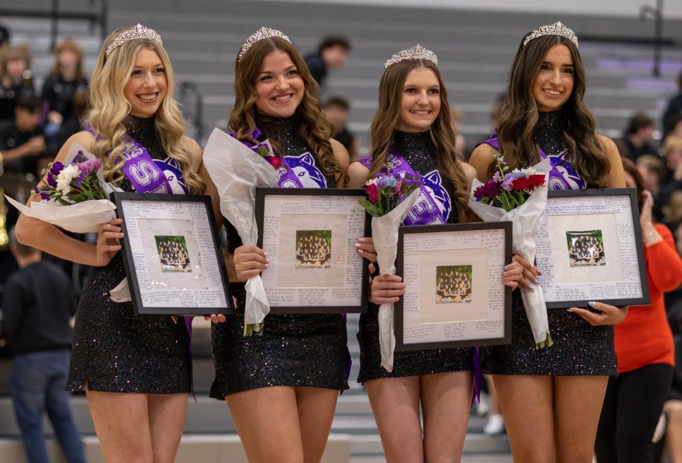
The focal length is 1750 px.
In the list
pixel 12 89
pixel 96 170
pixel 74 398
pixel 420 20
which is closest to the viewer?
pixel 96 170

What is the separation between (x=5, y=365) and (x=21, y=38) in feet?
33.8

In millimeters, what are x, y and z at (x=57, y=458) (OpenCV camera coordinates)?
(-1681, 1344, 10386)

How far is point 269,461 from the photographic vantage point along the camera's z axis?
5.46 m

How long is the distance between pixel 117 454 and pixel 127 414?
12 centimetres

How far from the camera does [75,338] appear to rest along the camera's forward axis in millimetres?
5534

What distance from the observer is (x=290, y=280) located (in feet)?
18.5

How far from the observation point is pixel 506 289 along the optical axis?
5.70m

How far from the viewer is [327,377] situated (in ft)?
18.8

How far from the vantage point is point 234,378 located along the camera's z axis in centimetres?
562

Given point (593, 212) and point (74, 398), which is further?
point (74, 398)

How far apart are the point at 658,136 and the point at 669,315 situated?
9.72 meters

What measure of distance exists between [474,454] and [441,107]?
591 cm

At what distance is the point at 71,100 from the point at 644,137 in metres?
5.62

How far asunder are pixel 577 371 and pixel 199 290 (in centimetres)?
129

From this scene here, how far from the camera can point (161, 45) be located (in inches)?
233

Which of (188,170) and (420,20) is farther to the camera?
(420,20)

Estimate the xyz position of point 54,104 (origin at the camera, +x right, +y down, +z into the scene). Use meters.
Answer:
(-2.61, -1.15, 15.94)

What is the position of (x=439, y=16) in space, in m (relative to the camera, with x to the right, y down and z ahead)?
(1.35, -2.94, 23.96)

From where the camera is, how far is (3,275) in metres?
12.6

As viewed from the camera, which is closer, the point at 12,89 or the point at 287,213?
the point at 287,213

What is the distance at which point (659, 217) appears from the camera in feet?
47.7

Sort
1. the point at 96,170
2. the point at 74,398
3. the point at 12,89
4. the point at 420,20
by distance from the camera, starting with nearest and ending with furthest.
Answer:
1. the point at 96,170
2. the point at 74,398
3. the point at 12,89
4. the point at 420,20
